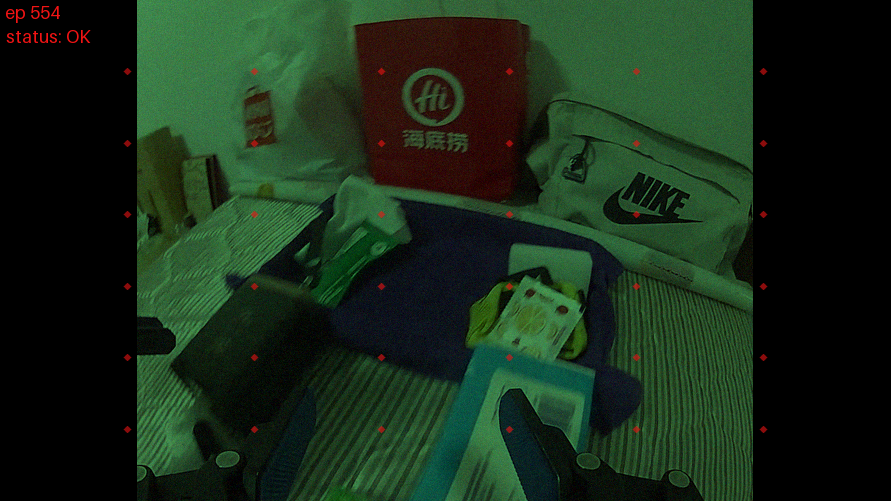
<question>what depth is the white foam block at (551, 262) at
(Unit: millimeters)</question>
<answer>approx. 295 millimeters</answer>
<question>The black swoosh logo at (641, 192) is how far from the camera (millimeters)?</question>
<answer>approx. 369 millimeters</answer>
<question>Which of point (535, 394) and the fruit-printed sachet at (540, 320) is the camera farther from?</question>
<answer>the fruit-printed sachet at (540, 320)</answer>
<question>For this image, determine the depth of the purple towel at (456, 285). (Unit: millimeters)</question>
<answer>approx. 349 millimeters</answer>
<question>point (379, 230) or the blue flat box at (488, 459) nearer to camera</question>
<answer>the blue flat box at (488, 459)</answer>
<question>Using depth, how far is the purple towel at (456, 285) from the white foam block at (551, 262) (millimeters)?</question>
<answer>approx. 104 millimeters</answer>
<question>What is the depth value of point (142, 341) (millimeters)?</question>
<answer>approx. 141 millimeters</answer>
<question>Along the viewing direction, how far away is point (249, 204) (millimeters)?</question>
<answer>approx. 517 millimeters</answer>
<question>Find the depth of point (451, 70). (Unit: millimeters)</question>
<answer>approx. 399 millimeters</answer>
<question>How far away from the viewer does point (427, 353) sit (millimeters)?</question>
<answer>approx. 246 millimeters</answer>
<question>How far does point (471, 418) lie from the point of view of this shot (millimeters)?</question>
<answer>approx. 176 millimeters</answer>
